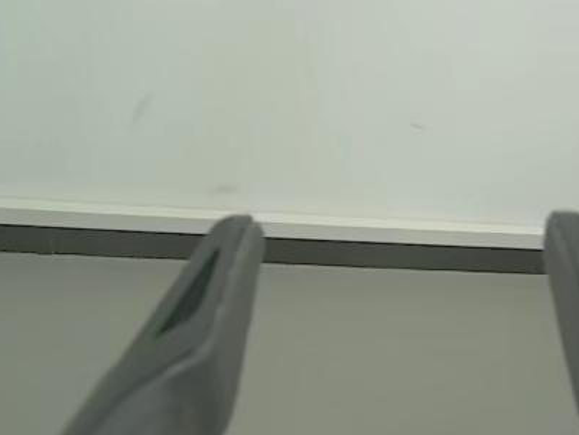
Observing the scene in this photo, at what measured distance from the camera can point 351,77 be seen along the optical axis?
699 mm

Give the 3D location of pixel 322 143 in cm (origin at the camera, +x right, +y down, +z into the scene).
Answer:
(3.7, -7.8, 74.8)

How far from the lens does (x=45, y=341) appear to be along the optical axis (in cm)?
74.3

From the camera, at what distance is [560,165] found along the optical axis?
75.9 centimetres

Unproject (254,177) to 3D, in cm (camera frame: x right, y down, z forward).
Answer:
(-3.5, -4.4, 77.9)

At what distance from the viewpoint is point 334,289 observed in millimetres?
819

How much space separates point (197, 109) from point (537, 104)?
0.353 m

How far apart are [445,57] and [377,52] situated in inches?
2.70

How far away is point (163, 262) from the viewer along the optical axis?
838mm

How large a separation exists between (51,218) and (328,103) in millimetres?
328

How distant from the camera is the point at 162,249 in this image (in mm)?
833

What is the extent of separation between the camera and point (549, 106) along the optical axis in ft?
2.338

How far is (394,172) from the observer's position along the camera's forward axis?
770 mm

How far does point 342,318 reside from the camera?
0.783 meters

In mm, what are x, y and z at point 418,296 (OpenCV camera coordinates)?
(151, 93, 813)

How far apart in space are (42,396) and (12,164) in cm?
24.4

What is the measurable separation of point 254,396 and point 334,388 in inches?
3.08

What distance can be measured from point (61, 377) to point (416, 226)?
39.9 cm
